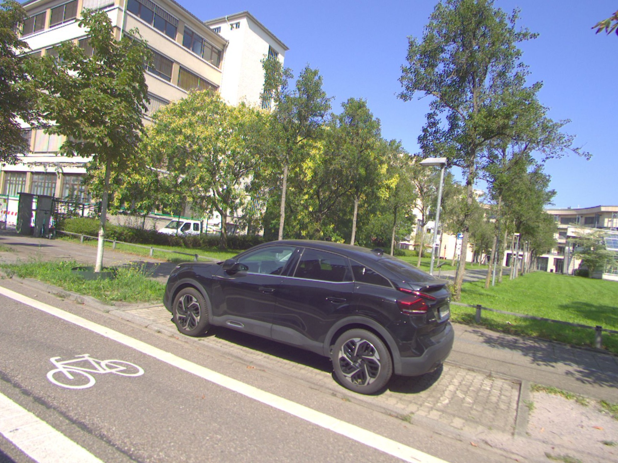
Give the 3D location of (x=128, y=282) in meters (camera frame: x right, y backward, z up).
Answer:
(-3.84, -8.16, -1.05)

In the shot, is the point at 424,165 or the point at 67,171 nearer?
the point at 424,165

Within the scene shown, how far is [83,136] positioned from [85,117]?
2.34 ft

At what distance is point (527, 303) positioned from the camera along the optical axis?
12403mm

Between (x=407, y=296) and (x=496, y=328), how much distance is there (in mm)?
4924

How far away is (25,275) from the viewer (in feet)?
26.3

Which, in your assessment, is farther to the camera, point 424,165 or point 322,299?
point 424,165

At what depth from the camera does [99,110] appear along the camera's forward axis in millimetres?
7365

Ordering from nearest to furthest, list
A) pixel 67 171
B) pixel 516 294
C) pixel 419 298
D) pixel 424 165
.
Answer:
1. pixel 419 298
2. pixel 424 165
3. pixel 516 294
4. pixel 67 171

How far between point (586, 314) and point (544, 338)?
554cm

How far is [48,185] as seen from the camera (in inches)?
1467

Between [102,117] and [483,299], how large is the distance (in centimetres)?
1158

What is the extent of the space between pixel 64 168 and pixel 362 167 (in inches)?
1143

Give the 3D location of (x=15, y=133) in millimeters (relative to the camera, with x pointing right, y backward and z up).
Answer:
(-12191, -16172, 3916)

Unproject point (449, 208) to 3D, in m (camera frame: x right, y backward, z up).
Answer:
(14.30, -38.43, 2.28)

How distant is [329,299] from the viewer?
4.30 m

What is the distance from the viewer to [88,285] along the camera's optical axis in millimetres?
7695

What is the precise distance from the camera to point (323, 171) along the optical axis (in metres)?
19.5

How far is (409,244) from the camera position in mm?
72366

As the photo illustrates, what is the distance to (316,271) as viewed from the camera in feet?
15.2

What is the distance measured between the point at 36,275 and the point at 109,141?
314 cm

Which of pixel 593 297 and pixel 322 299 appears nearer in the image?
pixel 322 299

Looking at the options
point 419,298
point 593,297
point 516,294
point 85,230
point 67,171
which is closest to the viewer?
point 419,298
